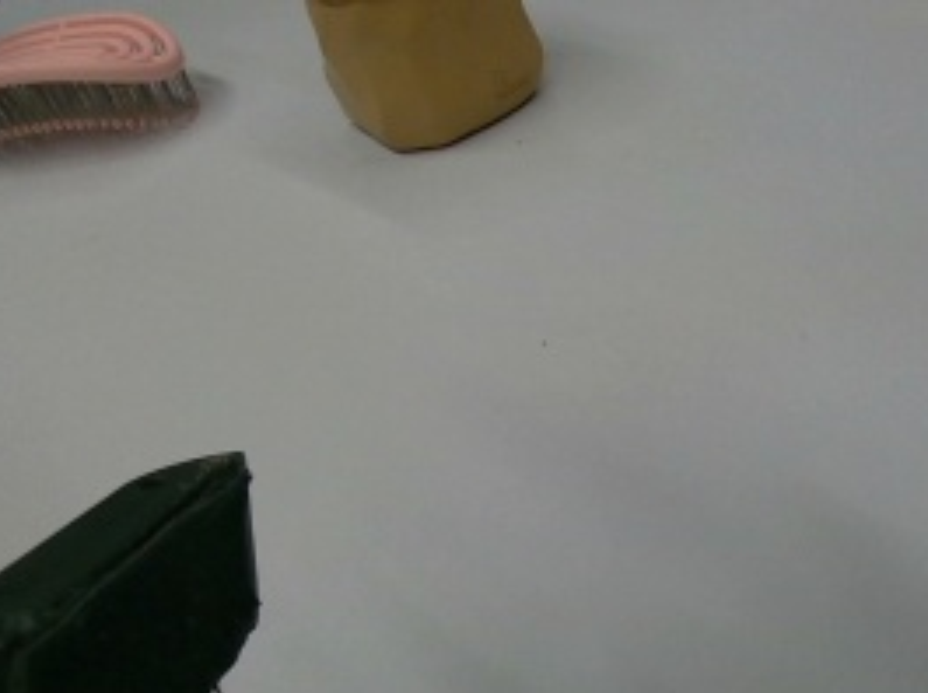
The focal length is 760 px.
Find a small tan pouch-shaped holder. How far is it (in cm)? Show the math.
Location: (432, 61)
Edge pixels: (327, 75), (537, 75)
Size in pixels = 537 - 327 = 210 px
Physical size: about 8.0 cm
Depth = focal length * physical size / size in pixels = 760 * 8.0 / 210 = 29.0 cm
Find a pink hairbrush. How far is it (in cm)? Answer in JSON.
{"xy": [78, 75], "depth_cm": 33.5}
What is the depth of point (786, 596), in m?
0.155
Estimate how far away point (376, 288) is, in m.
0.243
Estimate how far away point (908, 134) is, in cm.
25.3
